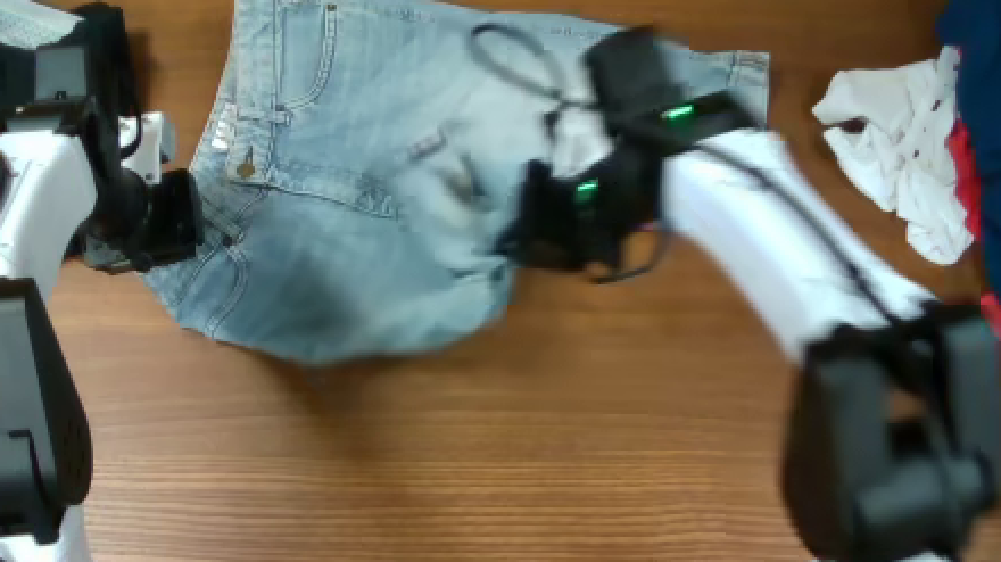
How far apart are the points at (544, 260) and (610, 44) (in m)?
0.177
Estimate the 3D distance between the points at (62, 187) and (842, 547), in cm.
49.5
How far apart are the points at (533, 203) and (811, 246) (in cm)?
27.7
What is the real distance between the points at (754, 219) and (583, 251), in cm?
24.2
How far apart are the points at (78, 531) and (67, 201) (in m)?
0.205
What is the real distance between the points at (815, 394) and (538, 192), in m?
0.351
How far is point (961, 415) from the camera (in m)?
0.505
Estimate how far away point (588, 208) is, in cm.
76.9
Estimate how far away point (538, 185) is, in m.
0.795
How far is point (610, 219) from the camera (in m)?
0.761
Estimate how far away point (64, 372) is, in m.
0.555
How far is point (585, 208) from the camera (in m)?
0.770
